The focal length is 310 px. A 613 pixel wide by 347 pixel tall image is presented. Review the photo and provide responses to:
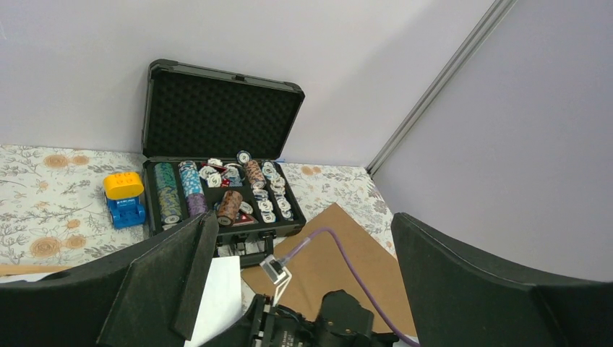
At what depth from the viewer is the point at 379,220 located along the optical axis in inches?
37.18

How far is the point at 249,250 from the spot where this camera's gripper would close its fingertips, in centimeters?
54.7

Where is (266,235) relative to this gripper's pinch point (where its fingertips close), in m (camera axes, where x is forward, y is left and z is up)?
(0.525, 0.088, -0.108)

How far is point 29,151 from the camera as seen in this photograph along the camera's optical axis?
2.031ft

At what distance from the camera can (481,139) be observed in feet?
2.71

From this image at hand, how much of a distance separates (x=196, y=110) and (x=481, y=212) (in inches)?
29.72

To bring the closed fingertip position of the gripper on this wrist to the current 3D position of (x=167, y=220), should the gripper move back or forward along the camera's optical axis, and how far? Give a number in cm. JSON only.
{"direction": "forward", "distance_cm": 43.9}

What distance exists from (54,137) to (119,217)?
23.5 cm

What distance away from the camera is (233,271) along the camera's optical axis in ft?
1.50

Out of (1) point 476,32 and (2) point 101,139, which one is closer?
(2) point 101,139

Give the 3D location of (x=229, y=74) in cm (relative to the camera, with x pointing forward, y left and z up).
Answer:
(64.2, 16.3, 21.1)

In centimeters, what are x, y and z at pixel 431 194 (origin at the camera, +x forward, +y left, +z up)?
(95.2, -38.0, -5.5)

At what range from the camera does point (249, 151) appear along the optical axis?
788mm

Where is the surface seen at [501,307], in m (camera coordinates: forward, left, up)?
(0.067, -0.042, -0.028)

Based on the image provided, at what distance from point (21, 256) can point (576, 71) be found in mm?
1109

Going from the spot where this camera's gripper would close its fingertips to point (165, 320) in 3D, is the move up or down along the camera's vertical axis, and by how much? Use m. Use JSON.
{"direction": "down", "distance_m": 0.026}

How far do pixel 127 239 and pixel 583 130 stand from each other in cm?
95.2

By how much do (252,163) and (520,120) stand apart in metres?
0.67

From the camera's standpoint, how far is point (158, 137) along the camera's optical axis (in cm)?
64.7

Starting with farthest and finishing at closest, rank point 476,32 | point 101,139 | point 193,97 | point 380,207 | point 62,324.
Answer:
point 380,207 → point 476,32 → point 101,139 → point 193,97 → point 62,324

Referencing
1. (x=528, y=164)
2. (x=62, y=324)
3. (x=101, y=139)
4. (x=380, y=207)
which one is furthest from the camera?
(x=380, y=207)

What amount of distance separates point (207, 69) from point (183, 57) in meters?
0.05

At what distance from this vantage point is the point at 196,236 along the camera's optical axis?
123mm

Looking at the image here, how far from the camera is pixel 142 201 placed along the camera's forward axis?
628 mm

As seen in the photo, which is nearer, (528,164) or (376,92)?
(528,164)

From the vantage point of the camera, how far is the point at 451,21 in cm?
77.8

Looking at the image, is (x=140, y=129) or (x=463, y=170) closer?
(x=140, y=129)
